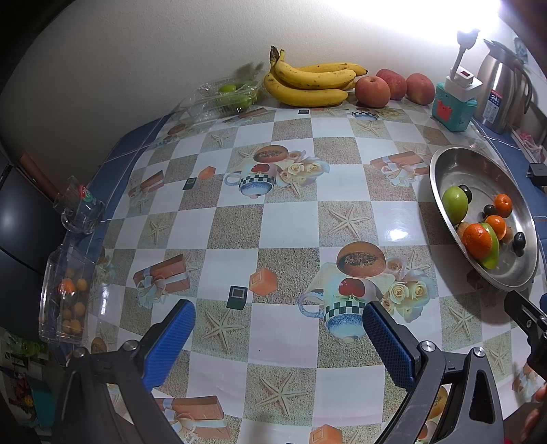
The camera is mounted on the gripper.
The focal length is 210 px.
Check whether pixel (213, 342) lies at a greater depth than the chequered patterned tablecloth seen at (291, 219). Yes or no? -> no
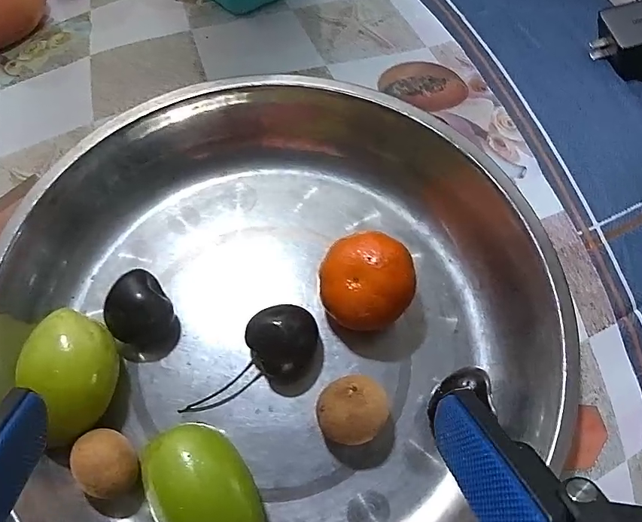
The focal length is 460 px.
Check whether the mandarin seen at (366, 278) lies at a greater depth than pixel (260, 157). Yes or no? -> no
